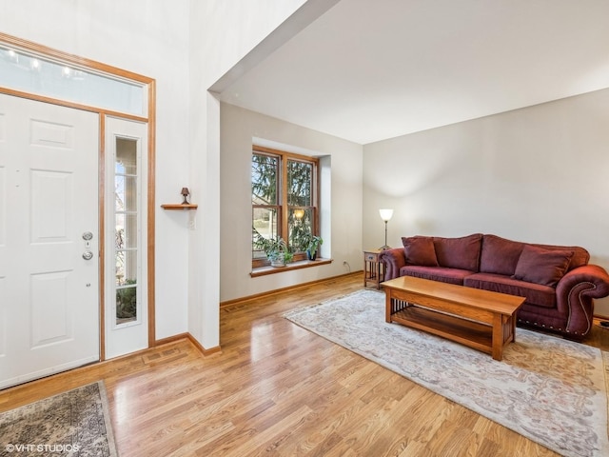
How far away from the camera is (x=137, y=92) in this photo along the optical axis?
2.46 metres

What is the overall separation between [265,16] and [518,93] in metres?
3.34

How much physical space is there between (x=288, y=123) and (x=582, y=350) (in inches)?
175

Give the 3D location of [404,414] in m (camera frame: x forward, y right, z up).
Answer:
(1.73, 0.64, -1.19)

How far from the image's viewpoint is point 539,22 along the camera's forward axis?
2.09 metres

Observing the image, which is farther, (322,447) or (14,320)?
(14,320)

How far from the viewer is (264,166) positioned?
4.55 metres

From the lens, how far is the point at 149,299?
250 centimetres

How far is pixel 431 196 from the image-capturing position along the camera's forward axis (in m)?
4.71

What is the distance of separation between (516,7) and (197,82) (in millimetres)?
2587

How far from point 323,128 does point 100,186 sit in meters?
3.45

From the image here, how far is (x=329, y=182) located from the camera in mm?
5152

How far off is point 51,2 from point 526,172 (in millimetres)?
5347

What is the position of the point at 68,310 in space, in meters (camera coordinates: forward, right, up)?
(2.16, -1.89, -0.66)

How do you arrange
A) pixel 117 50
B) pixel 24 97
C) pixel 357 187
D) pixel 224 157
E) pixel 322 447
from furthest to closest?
pixel 357 187, pixel 224 157, pixel 117 50, pixel 24 97, pixel 322 447

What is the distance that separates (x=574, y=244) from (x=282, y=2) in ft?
14.0

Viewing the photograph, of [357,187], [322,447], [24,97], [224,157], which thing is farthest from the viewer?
[357,187]

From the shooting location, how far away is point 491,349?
2359 millimetres

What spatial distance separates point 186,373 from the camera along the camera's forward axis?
2160 mm

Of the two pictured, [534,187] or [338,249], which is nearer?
[534,187]

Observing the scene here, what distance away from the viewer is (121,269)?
7.88 feet

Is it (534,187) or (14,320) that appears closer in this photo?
(14,320)

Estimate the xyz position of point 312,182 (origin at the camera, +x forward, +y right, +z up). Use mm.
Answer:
(5305, 159, 910)
